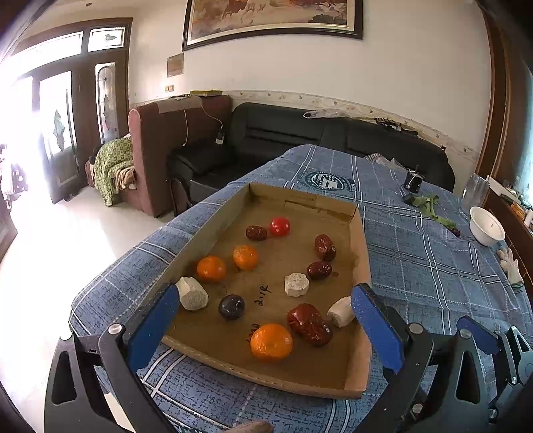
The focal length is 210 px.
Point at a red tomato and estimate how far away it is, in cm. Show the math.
Pixel: (280, 226)
Edge pixels: (268, 227), (290, 227)
Apparent size = 290 - 268 = 22 px
Actual size ≈ 3.1 cm
Distance = focal length · actual size / apparent size = 210 · 3.1 / 22 = 29.6 cm
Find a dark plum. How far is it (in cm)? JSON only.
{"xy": [231, 307], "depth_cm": 18.2}
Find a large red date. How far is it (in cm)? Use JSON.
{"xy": [309, 324], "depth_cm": 16.5}
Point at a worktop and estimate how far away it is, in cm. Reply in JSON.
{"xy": [416, 266], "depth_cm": 26.8}
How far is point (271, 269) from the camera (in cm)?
24.8
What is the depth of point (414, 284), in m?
0.24
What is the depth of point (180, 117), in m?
1.27
